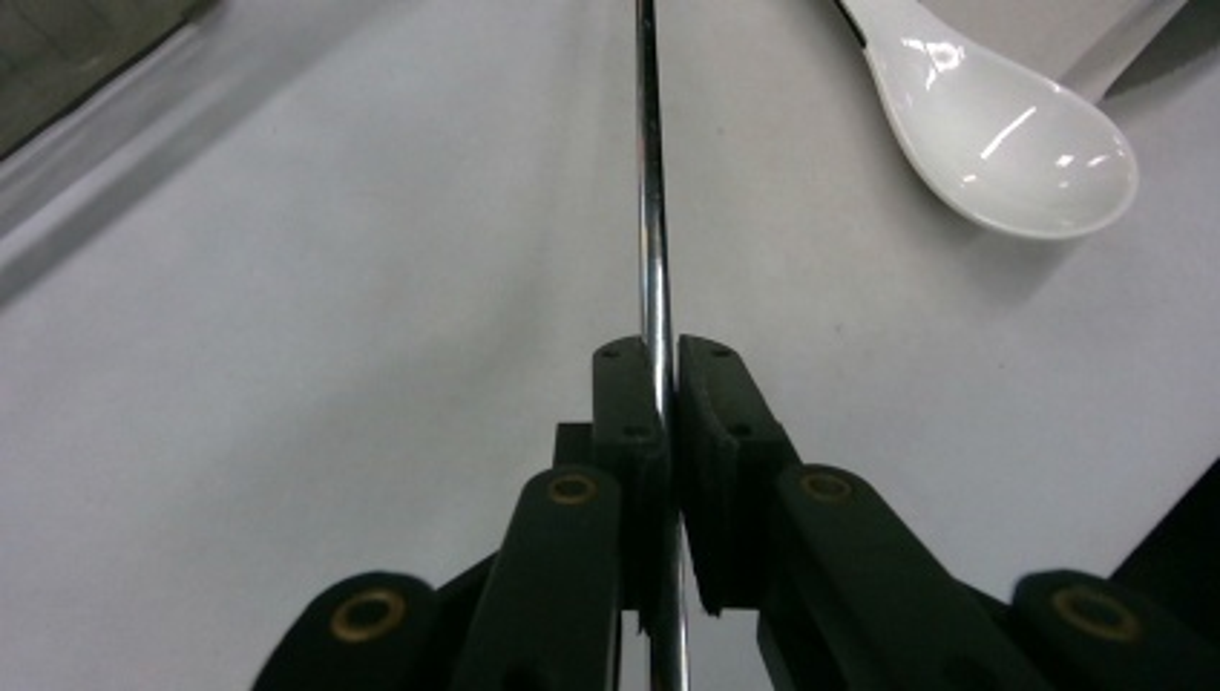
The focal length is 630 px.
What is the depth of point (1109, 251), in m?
0.16
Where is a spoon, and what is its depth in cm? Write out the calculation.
Position in the image: (1014, 151)
Edge pixels: (870, 67), (1121, 214)
Apparent size = sqrt((1121 - 870)^2 + (214 - 67)^2) = 291 px
Real size ≈ 7.1 cm
Distance from the camera = focal length * real size / apparent size = 630 * 7.1 / 291 = 15.4 cm
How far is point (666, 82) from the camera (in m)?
0.16
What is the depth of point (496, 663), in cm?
4.8
